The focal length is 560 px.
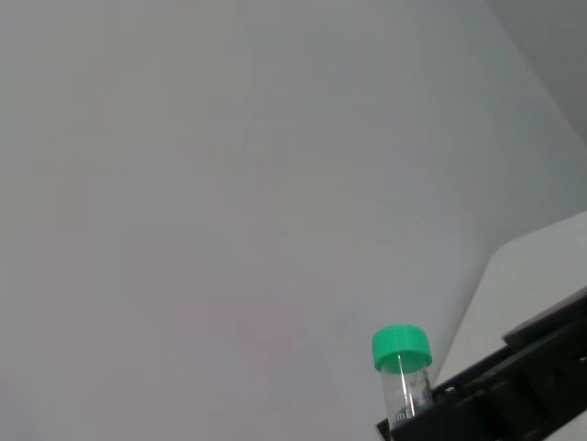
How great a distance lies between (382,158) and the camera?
0.631 meters

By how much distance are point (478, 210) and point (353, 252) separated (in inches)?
10.18

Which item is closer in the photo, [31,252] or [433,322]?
[31,252]

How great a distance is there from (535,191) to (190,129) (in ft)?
1.963

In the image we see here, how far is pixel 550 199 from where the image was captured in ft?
2.898

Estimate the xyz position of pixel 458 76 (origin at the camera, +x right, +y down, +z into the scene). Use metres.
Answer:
(0.242, -0.207, 0.798)

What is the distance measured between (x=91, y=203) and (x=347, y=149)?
0.285 metres

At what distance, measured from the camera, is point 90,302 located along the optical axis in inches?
15.50

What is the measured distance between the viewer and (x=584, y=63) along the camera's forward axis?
0.924 m

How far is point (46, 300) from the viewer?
0.378 metres

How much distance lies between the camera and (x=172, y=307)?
0.428 meters

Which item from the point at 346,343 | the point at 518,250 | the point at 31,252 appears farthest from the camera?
the point at 518,250

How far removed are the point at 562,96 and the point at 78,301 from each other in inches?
35.01

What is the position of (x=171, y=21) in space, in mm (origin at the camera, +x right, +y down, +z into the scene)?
(-102, -178, 499)

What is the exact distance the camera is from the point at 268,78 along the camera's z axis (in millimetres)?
550

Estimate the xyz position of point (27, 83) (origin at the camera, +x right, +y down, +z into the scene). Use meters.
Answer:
(-0.188, -0.101, 0.410)

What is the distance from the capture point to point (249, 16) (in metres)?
0.558

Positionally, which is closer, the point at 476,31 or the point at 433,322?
the point at 433,322

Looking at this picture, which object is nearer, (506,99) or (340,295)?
(340,295)

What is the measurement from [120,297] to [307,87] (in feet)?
0.979

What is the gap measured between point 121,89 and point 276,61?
0.176 m

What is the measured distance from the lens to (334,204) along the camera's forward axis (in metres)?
0.563

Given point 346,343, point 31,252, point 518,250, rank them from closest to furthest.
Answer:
point 31,252, point 346,343, point 518,250
